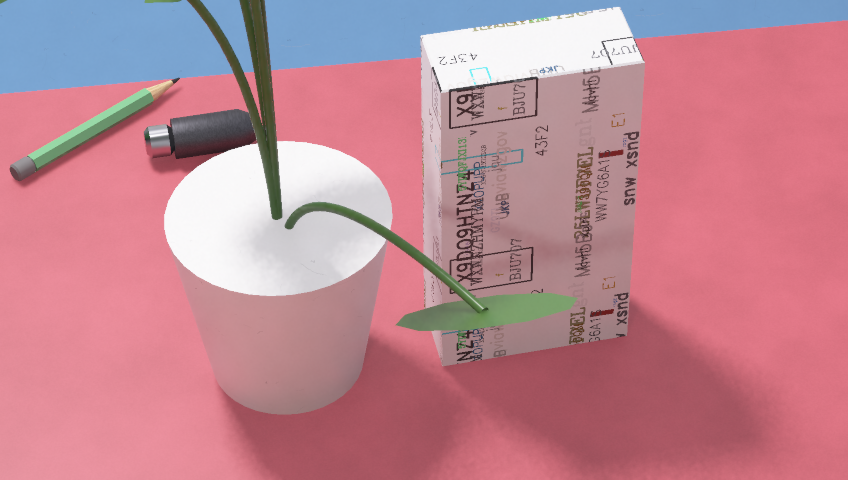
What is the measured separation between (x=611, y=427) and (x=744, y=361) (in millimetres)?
74

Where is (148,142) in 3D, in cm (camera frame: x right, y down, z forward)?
(-13.6, -4.8, 122.1)

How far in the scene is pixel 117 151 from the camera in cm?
123.9

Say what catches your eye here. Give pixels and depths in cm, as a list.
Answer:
- plug [200,134]: 122.2 cm
- pencil [88,131]: 123.9 cm

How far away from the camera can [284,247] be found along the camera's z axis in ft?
3.468

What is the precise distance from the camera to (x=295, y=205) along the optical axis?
1.076 metres

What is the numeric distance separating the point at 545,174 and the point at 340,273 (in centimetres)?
9.8

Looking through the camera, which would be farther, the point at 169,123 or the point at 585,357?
the point at 169,123

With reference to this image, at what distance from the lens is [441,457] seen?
42.82 inches

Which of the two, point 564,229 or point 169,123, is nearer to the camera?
point 564,229

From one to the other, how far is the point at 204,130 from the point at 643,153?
0.218 meters

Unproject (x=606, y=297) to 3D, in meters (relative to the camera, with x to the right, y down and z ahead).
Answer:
(0.082, 0.026, 1.120)

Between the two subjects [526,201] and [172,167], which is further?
[172,167]

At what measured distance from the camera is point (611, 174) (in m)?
1.069

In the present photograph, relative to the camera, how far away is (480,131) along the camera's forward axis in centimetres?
103.5

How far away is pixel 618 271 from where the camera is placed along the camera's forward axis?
1110 millimetres

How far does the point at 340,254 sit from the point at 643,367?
16.2cm

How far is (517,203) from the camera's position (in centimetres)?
106.8
